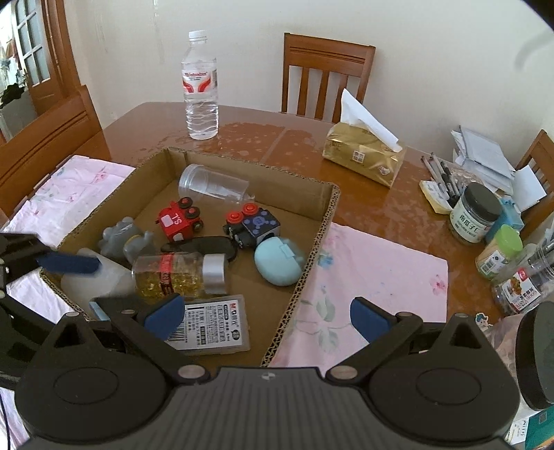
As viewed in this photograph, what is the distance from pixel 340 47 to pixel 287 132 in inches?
27.24

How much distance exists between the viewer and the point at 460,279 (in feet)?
0.933

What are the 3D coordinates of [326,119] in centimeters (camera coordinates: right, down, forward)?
(26.7, -54.6, 107.9)

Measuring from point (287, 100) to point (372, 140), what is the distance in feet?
2.706

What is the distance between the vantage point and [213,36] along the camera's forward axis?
3.120 ft

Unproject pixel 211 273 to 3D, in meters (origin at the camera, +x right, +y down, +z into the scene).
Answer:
(-0.051, 0.032, 0.225)

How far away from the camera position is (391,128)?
1.045 metres

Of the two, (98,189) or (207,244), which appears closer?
(207,244)

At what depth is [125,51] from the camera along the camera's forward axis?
1.095 metres

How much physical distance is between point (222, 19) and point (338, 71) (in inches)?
23.87

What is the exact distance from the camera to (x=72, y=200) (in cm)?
36.8

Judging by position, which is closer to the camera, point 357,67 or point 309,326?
point 309,326

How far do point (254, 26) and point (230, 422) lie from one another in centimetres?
129.6

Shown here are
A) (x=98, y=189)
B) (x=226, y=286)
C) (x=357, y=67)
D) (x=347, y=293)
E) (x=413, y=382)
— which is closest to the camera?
(x=413, y=382)

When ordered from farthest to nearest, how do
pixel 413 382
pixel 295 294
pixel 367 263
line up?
1. pixel 367 263
2. pixel 295 294
3. pixel 413 382

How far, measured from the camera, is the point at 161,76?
1194 mm

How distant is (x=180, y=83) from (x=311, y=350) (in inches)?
58.31

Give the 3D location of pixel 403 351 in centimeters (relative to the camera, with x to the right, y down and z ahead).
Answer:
(4.4, 3.7, 6.9)

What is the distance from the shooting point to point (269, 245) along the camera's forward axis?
10.74 inches

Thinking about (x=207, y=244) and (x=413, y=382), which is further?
(x=207, y=244)

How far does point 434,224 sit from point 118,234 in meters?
0.438

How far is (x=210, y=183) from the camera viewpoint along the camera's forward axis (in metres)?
0.307

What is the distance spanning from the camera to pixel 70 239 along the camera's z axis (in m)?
0.228
